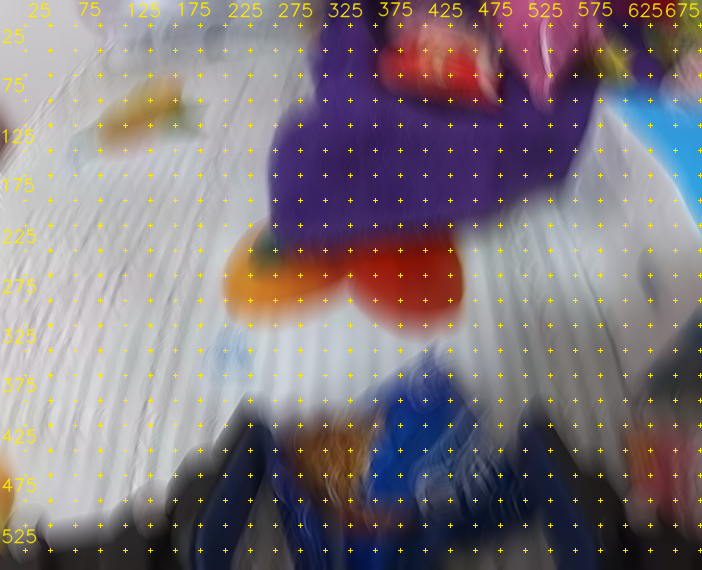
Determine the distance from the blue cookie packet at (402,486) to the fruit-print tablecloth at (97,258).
151 millimeters

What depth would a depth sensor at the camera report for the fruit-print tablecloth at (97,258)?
174 millimeters

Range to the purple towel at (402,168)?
156 millimeters

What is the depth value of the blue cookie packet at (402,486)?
96 millimeters

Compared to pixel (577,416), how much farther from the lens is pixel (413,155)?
36 millimeters

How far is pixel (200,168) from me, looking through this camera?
206 millimeters

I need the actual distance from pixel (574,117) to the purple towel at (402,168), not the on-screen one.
69 millimeters

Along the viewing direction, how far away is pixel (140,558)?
61 millimeters

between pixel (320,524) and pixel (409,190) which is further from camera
pixel (409,190)

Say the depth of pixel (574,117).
152 millimeters

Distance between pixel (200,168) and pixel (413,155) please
106 millimeters

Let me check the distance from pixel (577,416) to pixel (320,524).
78 millimeters

